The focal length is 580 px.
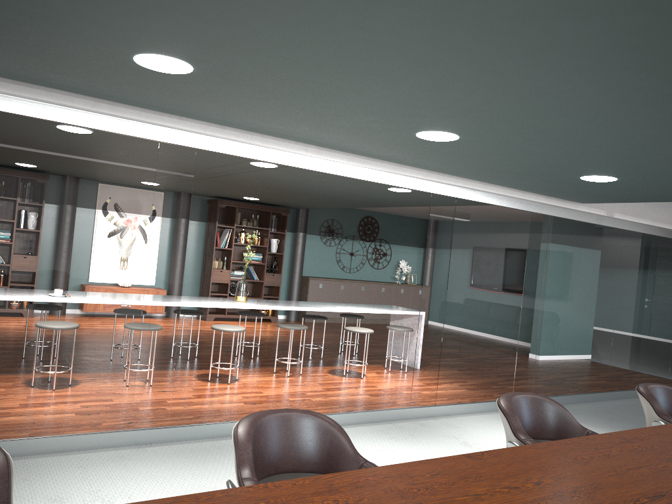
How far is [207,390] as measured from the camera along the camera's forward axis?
5083 millimetres

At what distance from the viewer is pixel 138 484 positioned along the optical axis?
9.94 ft

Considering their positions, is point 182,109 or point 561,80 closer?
point 561,80

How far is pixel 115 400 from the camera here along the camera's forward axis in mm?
3520

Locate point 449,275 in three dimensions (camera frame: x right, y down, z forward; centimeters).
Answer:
(97, 20, 498)

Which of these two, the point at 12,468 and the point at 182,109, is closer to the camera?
the point at 12,468

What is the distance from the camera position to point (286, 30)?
196 cm

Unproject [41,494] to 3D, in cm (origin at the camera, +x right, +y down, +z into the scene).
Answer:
(-142, 117, 281)

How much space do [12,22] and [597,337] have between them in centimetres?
595

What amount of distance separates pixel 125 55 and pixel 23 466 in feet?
7.30

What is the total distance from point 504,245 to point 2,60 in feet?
13.6

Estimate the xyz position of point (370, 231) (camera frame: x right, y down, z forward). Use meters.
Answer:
(0.70, -0.40, 11.75)

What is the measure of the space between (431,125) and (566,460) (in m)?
1.84

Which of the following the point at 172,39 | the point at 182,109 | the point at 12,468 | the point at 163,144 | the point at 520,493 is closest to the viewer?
the point at 12,468

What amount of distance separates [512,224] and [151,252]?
3305mm

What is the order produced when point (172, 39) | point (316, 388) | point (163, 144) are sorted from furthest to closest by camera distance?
point (316, 388), point (163, 144), point (172, 39)

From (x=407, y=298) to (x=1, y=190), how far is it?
9.38m

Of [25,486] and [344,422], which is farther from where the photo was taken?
[344,422]

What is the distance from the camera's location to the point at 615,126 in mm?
2756

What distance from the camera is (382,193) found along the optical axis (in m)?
6.67

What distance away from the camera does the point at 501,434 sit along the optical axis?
15.2 ft

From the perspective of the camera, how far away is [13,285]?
319cm

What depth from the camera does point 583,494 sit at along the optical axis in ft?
5.27
